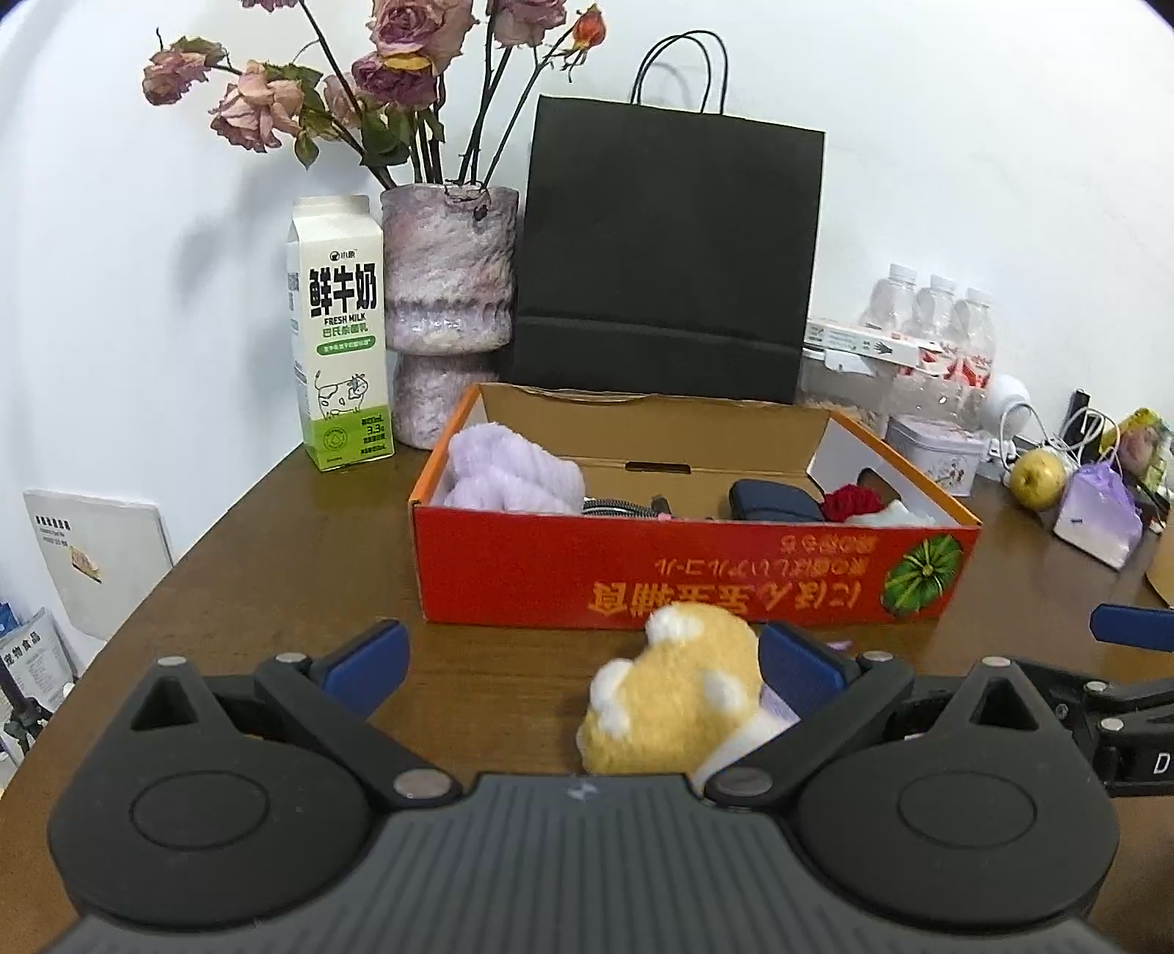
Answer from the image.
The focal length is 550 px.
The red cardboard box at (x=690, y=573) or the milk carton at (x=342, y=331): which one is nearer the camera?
The red cardboard box sits closer.
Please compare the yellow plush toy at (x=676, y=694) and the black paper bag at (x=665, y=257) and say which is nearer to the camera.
Closer: the yellow plush toy
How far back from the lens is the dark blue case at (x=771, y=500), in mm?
Roughly 370 mm.
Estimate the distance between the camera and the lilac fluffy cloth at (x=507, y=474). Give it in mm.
Around 254 mm.
